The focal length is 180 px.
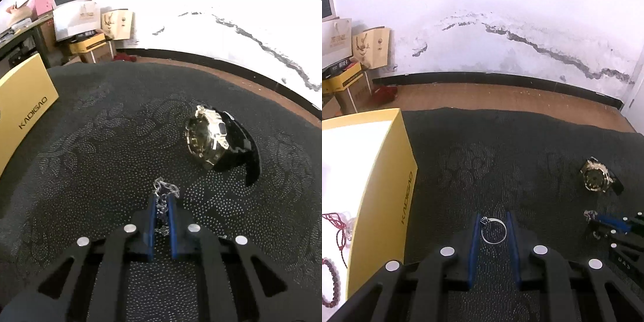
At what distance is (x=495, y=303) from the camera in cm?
15.1

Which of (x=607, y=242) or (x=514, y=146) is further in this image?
(x=514, y=146)

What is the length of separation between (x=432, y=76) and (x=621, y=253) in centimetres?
160.7

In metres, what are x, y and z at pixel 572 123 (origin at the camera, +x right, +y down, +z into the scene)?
(0.212, -0.091, 0.383)

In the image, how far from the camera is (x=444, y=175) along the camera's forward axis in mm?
263

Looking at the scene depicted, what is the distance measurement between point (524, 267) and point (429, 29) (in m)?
1.530

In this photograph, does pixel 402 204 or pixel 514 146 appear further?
pixel 514 146

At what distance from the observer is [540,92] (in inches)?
56.11

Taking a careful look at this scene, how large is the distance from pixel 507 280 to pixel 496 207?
0.325 ft

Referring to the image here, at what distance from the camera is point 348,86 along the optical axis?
892 mm

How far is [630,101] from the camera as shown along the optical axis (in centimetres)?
126.2

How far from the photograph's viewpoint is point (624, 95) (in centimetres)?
134.2

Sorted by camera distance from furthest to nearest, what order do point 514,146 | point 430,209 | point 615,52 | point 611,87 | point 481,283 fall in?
point 611,87, point 615,52, point 514,146, point 430,209, point 481,283

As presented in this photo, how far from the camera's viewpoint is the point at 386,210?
148 mm

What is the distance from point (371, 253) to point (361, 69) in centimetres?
136.7

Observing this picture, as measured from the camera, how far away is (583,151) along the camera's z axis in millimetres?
318

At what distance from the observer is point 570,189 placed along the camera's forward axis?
25.8cm

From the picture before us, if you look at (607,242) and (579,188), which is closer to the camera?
(607,242)

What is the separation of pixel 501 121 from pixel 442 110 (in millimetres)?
130

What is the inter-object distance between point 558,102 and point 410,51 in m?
1.305

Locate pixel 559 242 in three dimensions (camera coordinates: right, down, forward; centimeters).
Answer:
(9.9, 10.6, 20.1)

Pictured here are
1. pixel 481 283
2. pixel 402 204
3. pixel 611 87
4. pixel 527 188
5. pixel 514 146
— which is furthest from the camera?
pixel 611 87

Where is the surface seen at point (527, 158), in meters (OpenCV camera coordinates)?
(0.074, -0.004, 0.294)
